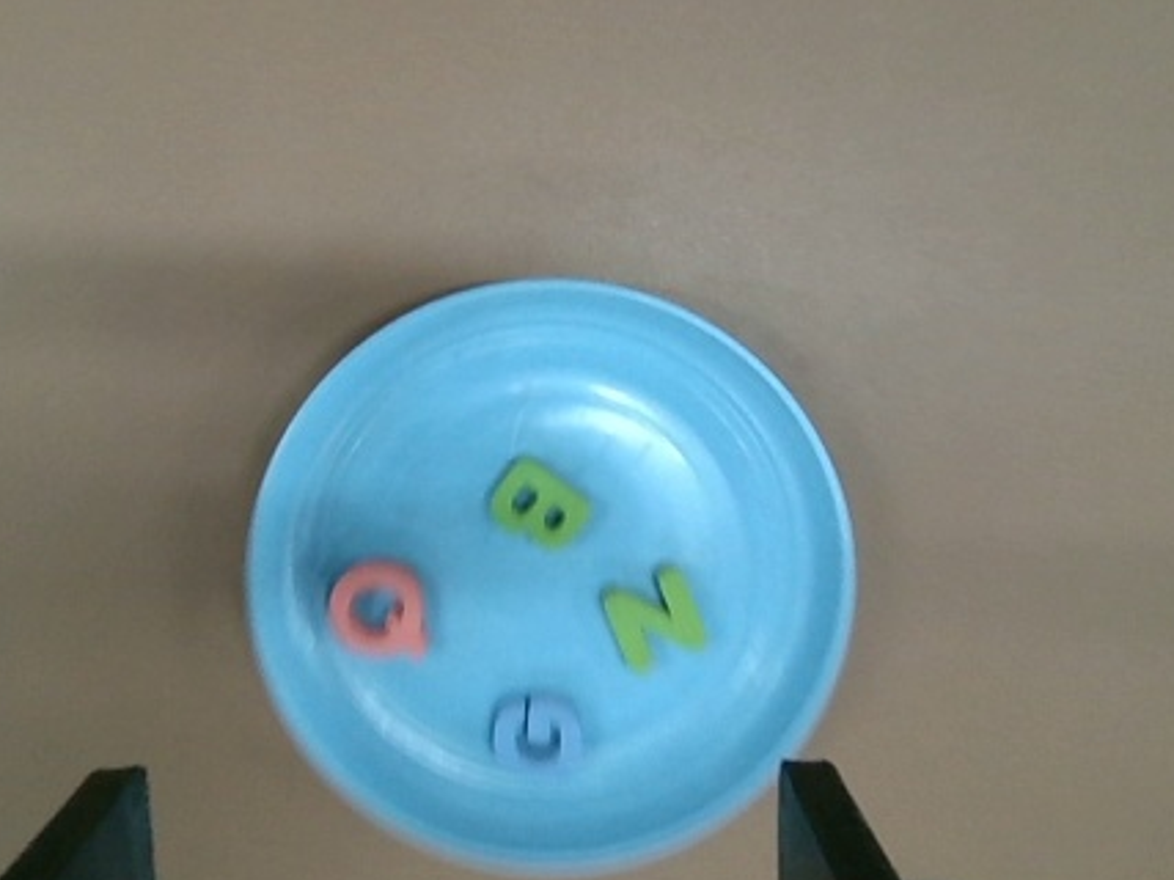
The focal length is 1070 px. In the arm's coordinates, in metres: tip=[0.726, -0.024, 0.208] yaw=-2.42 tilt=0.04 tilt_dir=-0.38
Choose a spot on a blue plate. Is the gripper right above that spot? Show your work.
Blue plate: pixel (548, 548)
Where the gripper would land: (506, 522)
Offset right in the picture ~ 0.015 m
Offset up in the picture ~ -0.010 m
Picture right, in the arm's axes = (cos(yaw), sin(yaw)) = (cos(-2.42), sin(-2.42)) = (-0.751, -0.661)
Picture up, in the arm's axes = (-sin(yaw), cos(yaw)) = (0.661, -0.751)
Move = offset right * picture right + offset up * picture up = 0.015 * (-0.751, -0.661) + (-0.010) * (0.661, -0.751) = (-0.018, -0.002) m
New position = tip + move = (0.726, -0.024) + (-0.018, -0.002) = (0.708, -0.026) m
Length of the move = sqrt((-0.018)**2 + (-0.002)**2) = 0.018 m
Lined up (within 0.02 m)? 0.018 < 0.02, so yes
